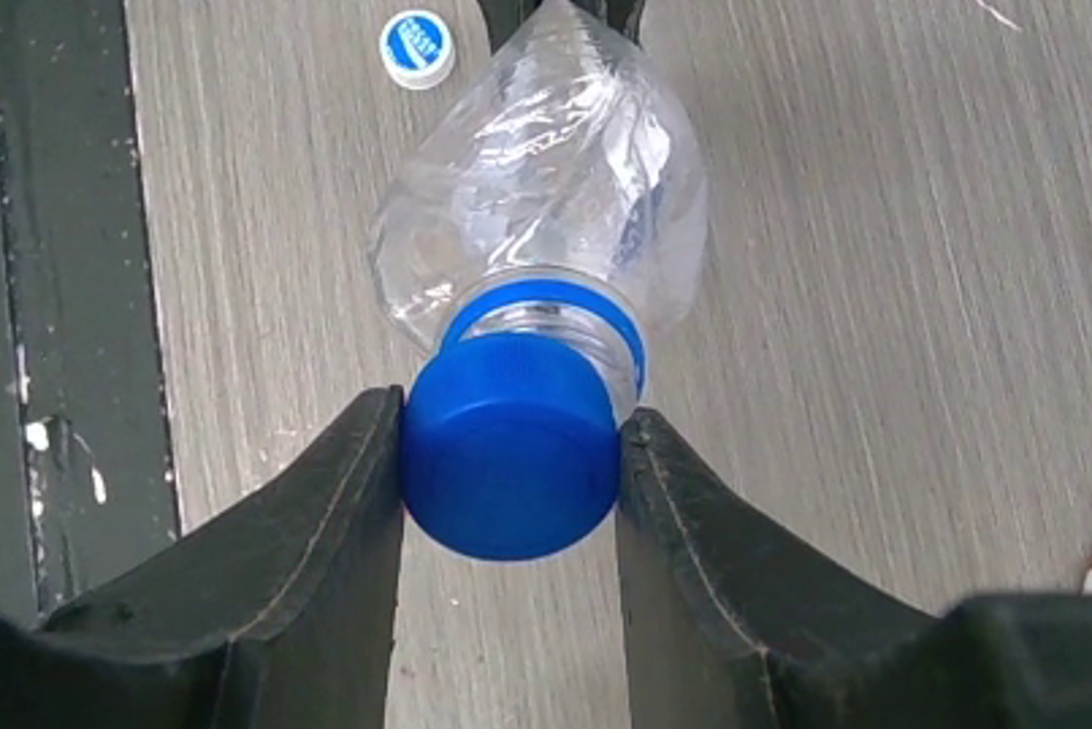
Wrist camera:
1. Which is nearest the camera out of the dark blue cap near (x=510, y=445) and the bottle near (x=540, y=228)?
I'd say the dark blue cap.
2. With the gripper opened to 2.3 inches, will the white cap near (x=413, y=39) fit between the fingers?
Yes
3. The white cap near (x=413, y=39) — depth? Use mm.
I'd say 442 millimetres.
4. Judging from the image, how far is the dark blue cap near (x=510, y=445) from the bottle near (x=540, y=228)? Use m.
Approximately 0.053 metres.
